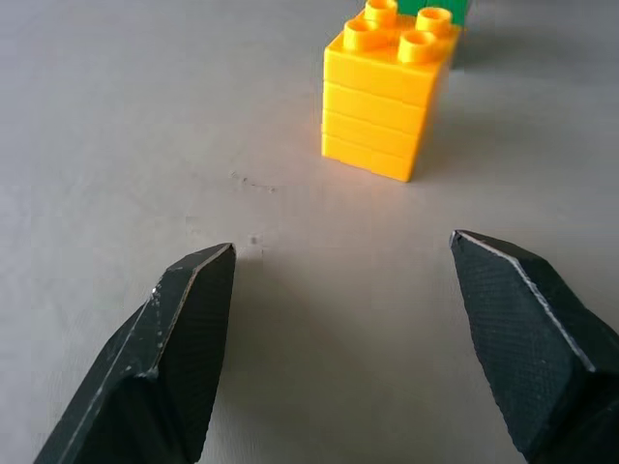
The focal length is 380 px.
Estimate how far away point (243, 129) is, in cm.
14.3
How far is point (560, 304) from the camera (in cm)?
6.4
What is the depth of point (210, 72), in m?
0.167
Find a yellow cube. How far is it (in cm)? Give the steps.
Position in the image: (388, 96)
Edges: (324, 53), (433, 91)
Apparent size = sqrt((433 - 324)**2 + (91 - 53)**2) = 115 px
Physical size ~ 3.3 cm
Depth = focal length * physical size / apparent size = 380 * 3.3 / 115 = 10.9 cm
